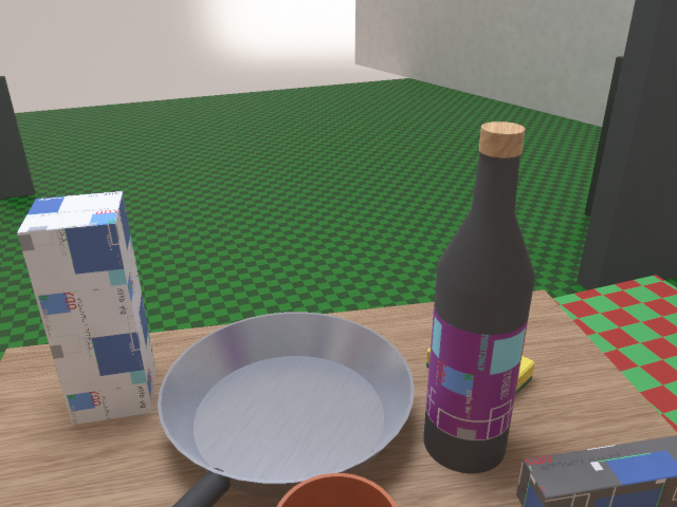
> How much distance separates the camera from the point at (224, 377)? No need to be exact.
~65 cm
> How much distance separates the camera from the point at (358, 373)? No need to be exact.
~65 cm
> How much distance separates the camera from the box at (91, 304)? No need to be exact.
~53 cm
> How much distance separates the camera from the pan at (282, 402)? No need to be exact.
~61 cm
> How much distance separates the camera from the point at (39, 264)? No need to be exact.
~51 cm
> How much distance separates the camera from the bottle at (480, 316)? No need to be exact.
~46 cm
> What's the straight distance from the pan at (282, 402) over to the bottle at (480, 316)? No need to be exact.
~25 cm
